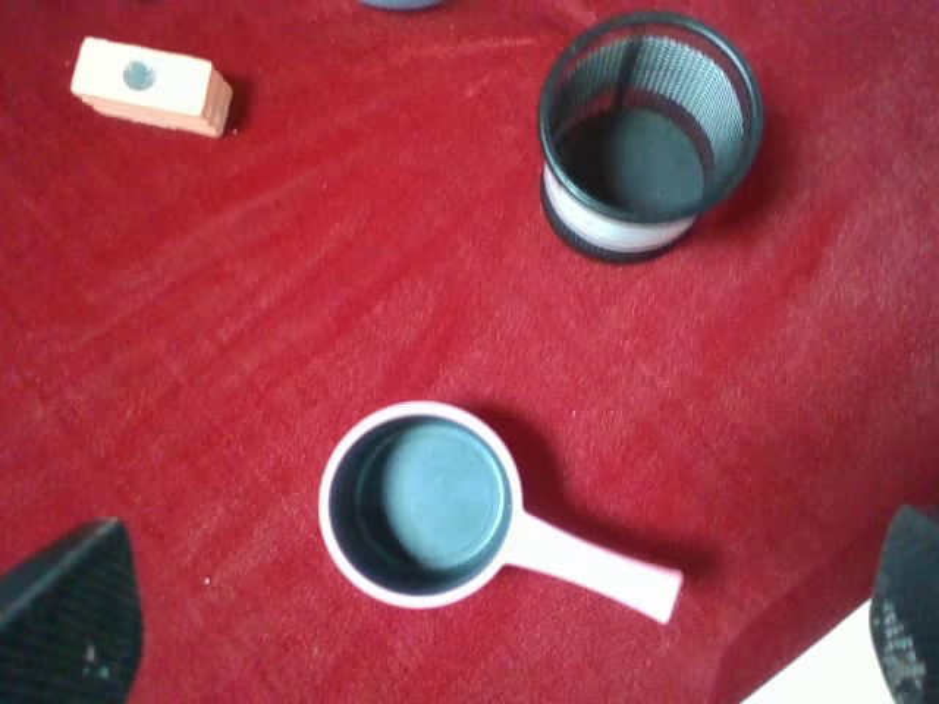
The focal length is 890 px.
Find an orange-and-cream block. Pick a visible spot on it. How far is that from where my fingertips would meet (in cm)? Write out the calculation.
Where the fingertips would meet: at (502, 574), depth ≈ 12.4 cm
Orange-and-cream block: at (138, 84), depth ≈ 43.0 cm
Ahead = object depth − fingertip depth = 43.0 − 12.4 = 30.6 cm
Right of the fingertips ≈ -16.6 cm
Down from the fingertips ≈ -16.1 cm
Straight-line distance = √(ahead² + right² + down²) = √(30.6² + (-16.6)² + (-16.1)²) = 38.4 cm
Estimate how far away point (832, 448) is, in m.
0.431
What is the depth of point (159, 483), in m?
0.442
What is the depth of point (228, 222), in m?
0.455
